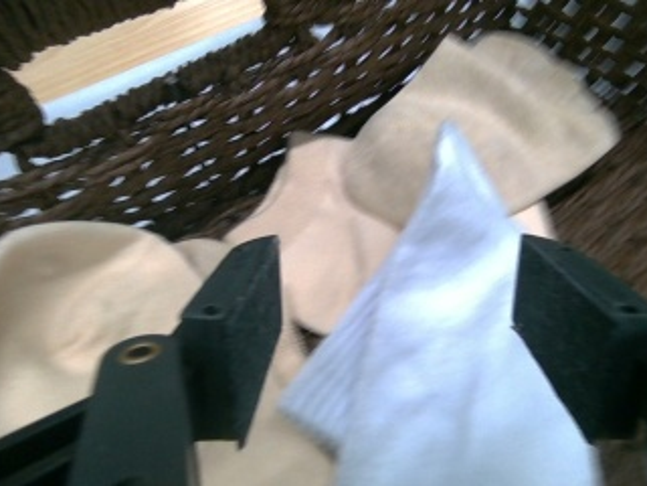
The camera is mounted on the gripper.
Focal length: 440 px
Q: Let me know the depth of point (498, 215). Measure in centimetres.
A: It's about 16.1 cm away.
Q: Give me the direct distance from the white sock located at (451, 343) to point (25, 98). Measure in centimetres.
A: Approximately 14.5 cm.
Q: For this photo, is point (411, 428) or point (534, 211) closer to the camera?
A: Should be point (411, 428).
